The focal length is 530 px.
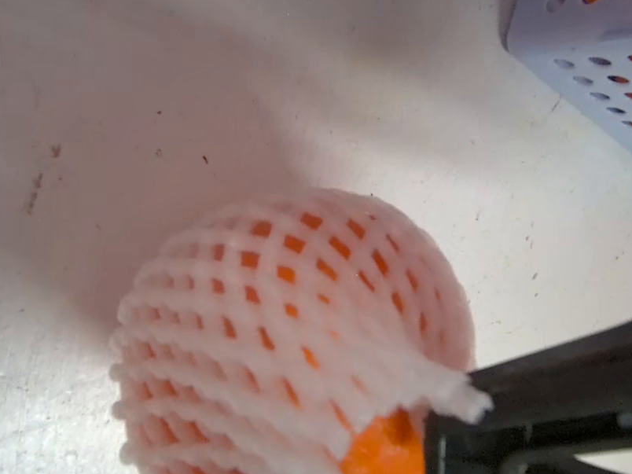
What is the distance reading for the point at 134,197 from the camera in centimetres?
14.6

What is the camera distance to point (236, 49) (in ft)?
0.510

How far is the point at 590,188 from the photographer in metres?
0.266

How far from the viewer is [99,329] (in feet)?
0.483

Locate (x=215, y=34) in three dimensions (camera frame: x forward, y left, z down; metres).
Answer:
(0.151, 0.028, -0.053)

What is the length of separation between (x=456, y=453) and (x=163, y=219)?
98mm

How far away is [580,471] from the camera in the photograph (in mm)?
96

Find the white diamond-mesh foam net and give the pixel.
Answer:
(257, 345)

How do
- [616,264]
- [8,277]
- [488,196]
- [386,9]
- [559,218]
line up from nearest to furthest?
[8,277], [386,9], [488,196], [559,218], [616,264]

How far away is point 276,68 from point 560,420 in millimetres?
120

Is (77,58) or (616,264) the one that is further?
(616,264)

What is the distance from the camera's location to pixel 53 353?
0.465 feet

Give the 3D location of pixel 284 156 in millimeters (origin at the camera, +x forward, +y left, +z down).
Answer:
(169, 10, -24)

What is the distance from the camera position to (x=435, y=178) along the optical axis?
0.206 metres

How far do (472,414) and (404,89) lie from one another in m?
0.128

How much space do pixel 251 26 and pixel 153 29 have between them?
0.029 metres

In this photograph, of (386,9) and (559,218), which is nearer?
(386,9)

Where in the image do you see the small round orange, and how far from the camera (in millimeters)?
(383, 468), 95 millimeters

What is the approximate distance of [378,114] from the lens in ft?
0.612
